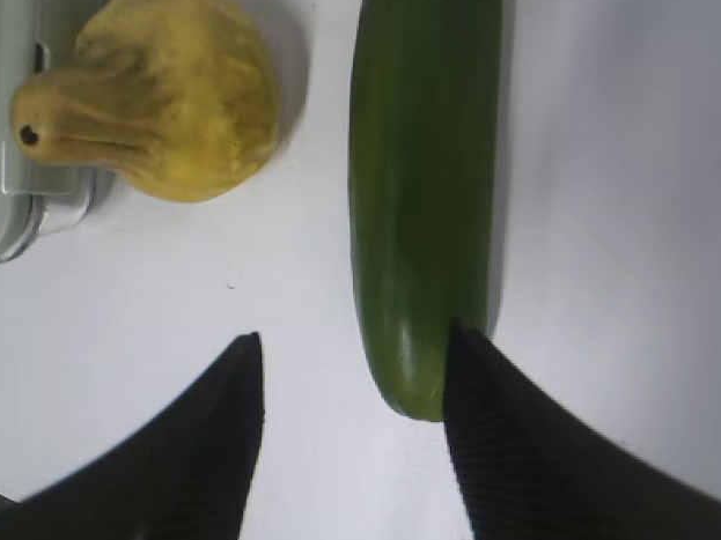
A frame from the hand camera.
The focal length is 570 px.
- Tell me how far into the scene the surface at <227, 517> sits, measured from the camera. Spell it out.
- nine centimetres
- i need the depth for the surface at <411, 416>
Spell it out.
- nineteen centimetres
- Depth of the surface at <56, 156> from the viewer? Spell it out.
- sixteen centimetres
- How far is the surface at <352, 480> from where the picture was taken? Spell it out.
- twenty-three centimetres
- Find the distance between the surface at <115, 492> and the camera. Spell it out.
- seven centimetres
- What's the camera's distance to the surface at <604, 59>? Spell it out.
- eighteen centimetres
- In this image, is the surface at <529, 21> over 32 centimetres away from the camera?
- no
